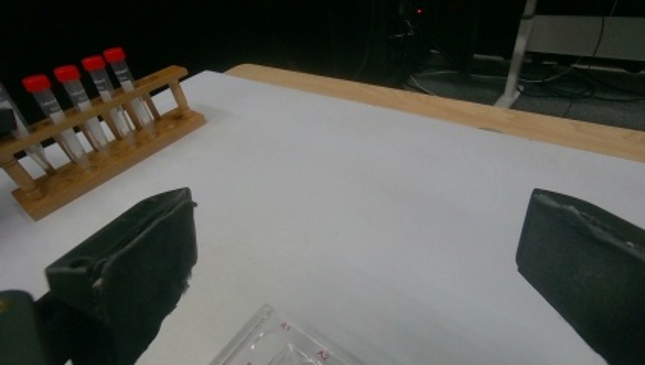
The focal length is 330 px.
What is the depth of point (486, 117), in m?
0.45
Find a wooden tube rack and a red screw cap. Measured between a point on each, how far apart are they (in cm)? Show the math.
Wooden tube rack: at (43, 193), depth ≈ 38.3 cm
Red screw cap: at (66, 72), depth ≈ 34.9 cm
Difference across the image ≈ 14.1 cm
Depth difference = 38.3 − 34.9 = 3.4 cm
Distance = √(difference across the image² + depth difference²) = √(14.1² + 3.4²) = 14.5 cm
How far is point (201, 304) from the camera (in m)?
0.26
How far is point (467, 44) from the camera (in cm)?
154.3
